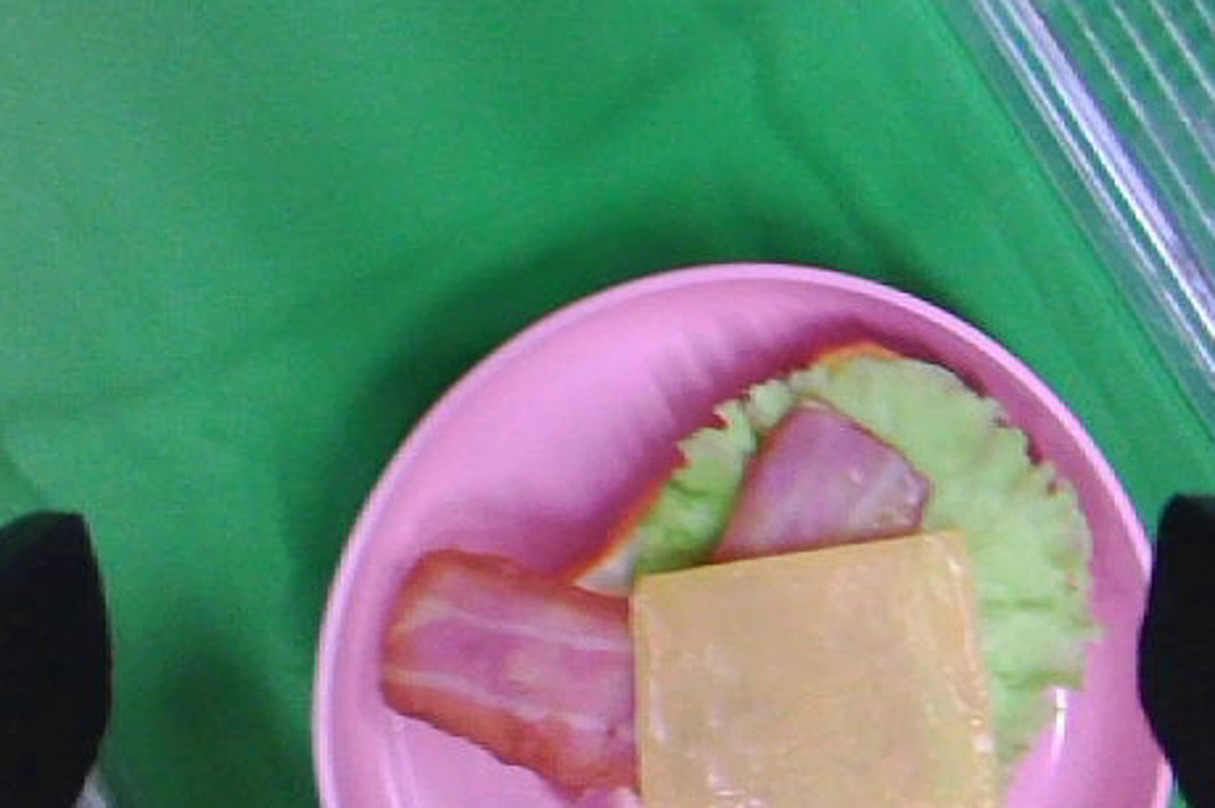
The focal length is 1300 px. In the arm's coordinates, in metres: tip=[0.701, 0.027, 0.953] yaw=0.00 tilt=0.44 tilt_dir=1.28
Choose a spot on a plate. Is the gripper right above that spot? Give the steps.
Plate: pixel (537, 450)
Where the gripper would land: (494, 423)
Gap right in the image: about 0.011 m
Gap up in the image: about -0.007 m
Image right, in the arm's axes = (cos(yaw), sin(yaw)) = (cos(0.00), sin(0.00)) = (1.000, 0.000)
Image up, in the arm's axes = (-sin(yaw), cos(yaw)) = (0.000, 1.000)
Move = gap right * image right + gap up * image up = 0.011 * (1.000, 0.000) + (-0.007) * (0.000, 1.000) = (0.011, -0.007) m
New position = tip + move = (0.701, 0.027) + (0.011, -0.007) = (0.712, 0.020) m
Distance to move = sqrt(0.011^2 + (-0.007)^2) = 0.013 m
Lined up (within 0.02 m)? 0.013 < 0.02, so yes
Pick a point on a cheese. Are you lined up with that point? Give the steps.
Cheese: pixel (814, 722)
Where the gripper would land: (494, 423)
Gap right in the image: about 0.077 m
Gap up in the image: about -0.069 m
Image right, in the arm's axes = (cos(yaw), sin(yaw)) = (cos(0.00), sin(0.00)) = (1.000, 0.000)
Image up, in the arm's axes = (-sin(yaw), cos(yaw)) = (0.000, 1.000)
Move = gap right * image right + gap up * image up = 0.077 * (1.000, 0.000) + (-0.069) * (0.000, 1.000) = (0.077, -0.069) m
New position = tip + move = (0.701, 0.027) + (0.077, -0.069) = (0.778, -0.042) m
Distance to move = sqrt(0.077^2 + (-0.069)^2) = 0.103 m
Lined up (within 0.02 m)? 0.103 >= 0.02, so no
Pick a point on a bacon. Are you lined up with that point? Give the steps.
Bacon: pixel (508, 656)
Where the gripper would land: (494, 423)
Gap right in the image: about 0.004 m
Gap up in the image: about -0.054 m
Image right, in the arm's axes = (cos(yaw), sin(yaw)) = (cos(0.00), sin(0.00)) = (1.000, 0.000)
Image up, in the arm's axes = (-sin(yaw), cos(yaw)) = (0.000, 1.000)
Move = gap right * image right + gap up * image up = 0.004 * (1.000, 0.000) + (-0.054) * (0.000, 1.000) = (0.004, -0.054) m
New position = tip + move = (0.701, 0.027) + (0.004, -0.054) = (0.705, -0.027) m
Distance to move = sqrt(0.004^2 + (-0.054)^2) = 0.054 m
Lined up (within 0.02 m)? 0.054 >= 0.02, so no
